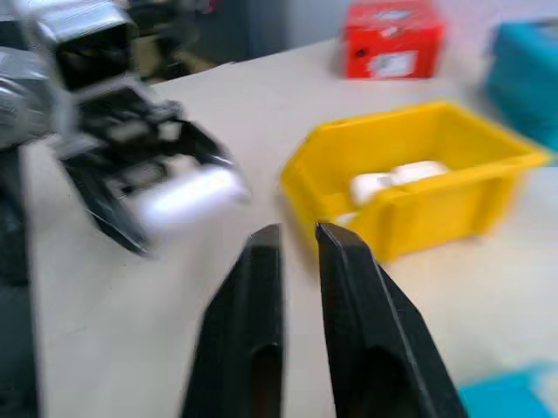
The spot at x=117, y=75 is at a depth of twenty-one centimetres.
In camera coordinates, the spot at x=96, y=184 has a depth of eighteen centimetres.
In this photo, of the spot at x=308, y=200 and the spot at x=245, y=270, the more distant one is the spot at x=308, y=200.
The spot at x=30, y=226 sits thirty-five centimetres from the camera.
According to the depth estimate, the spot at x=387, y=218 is twenty-six centimetres from the camera.
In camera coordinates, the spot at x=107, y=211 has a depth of seventeen centimetres.
